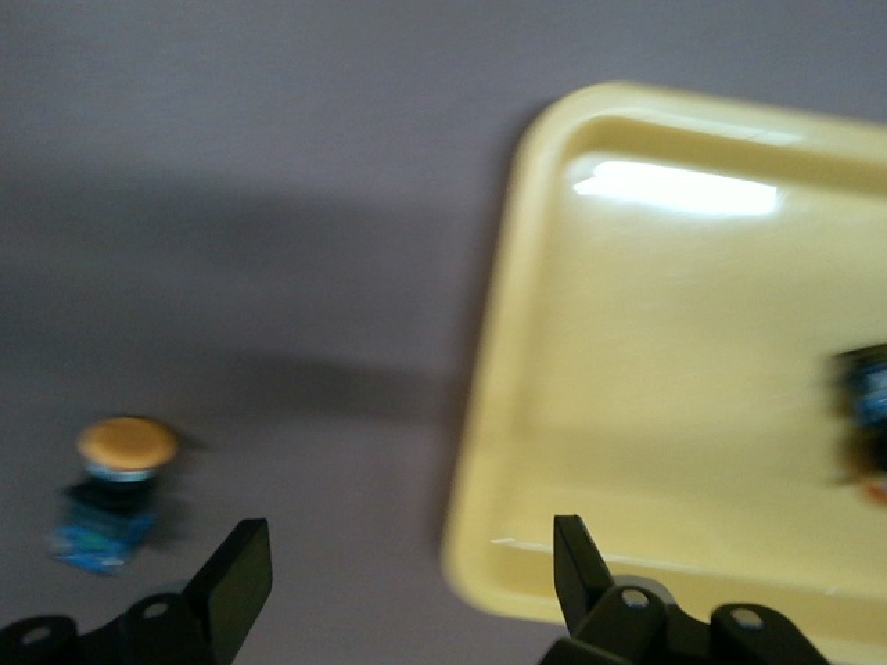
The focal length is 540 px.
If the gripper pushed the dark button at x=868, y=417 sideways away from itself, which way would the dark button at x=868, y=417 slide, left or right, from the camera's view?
right
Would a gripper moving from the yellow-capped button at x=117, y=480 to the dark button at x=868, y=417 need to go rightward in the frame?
yes
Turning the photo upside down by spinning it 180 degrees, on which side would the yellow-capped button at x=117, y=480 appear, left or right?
right
